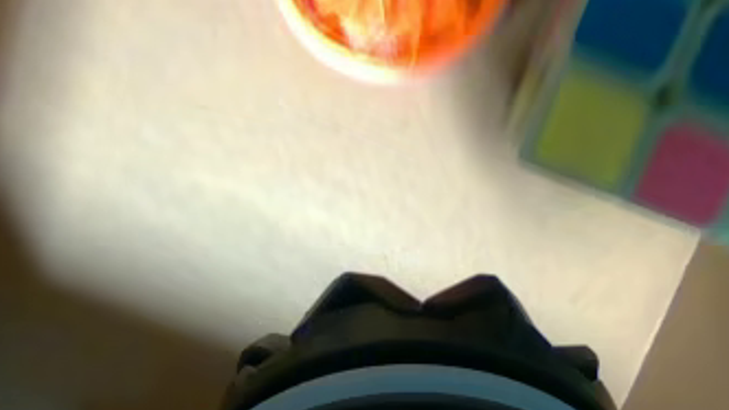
The spot at (x=372, y=38) appears at a camera distance of 0.15 m.
The camera is separated from the spot at (x=354, y=408) by 0.07 m.
Along the camera's viewing axis, the spot at (x=9, y=115) is 0.19 m out.
The spot at (x=378, y=29) lies at roughly 0.15 m from the camera.
The distance between the lens and the spot at (x=161, y=88) is 0.18 m.
The depth of the spot at (x=655, y=139) is 0.11 m.
